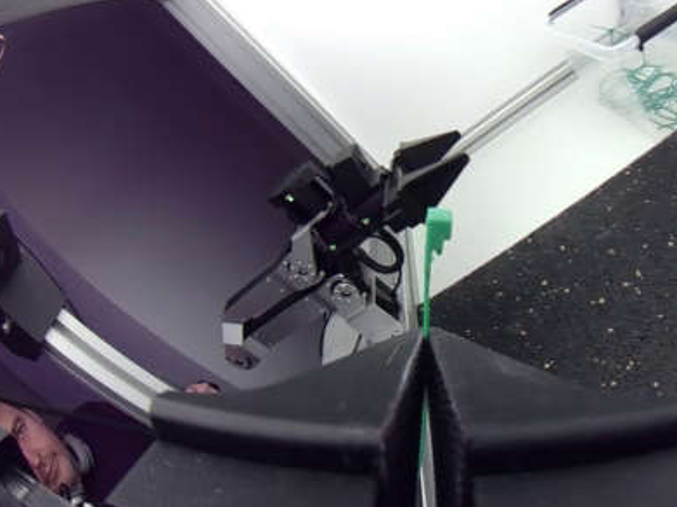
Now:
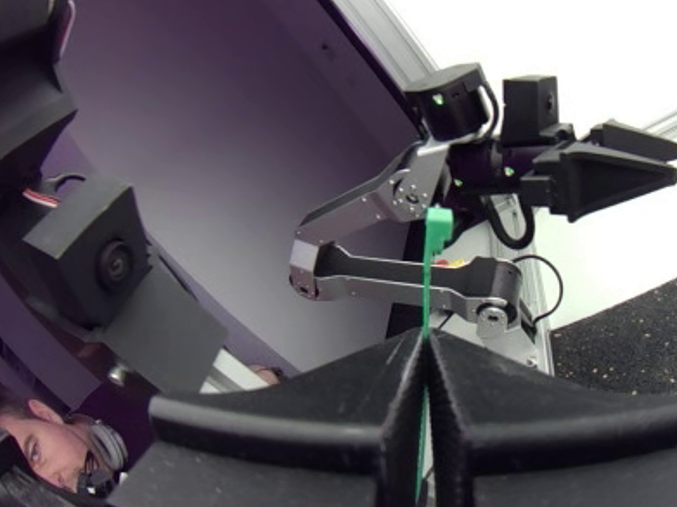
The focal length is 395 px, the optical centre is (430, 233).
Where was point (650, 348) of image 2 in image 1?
[502, 305]
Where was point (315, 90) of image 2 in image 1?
[233, 124]
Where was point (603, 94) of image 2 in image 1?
[458, 78]
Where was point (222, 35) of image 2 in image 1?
[137, 84]
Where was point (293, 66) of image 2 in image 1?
[208, 104]
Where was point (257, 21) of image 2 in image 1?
[169, 65]
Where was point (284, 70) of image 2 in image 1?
[200, 109]
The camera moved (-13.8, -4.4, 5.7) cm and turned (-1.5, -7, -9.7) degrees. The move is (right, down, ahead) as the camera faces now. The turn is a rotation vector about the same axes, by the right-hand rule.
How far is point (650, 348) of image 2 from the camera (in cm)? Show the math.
Same point in image 1: (502, 305)
Lens distortion: too large to triangulate
Depth by eye: about 42.0 cm
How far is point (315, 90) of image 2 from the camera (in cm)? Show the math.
Same point in image 1: (233, 124)
Lens distortion: too large to triangulate
Depth by eye: about 246.0 cm
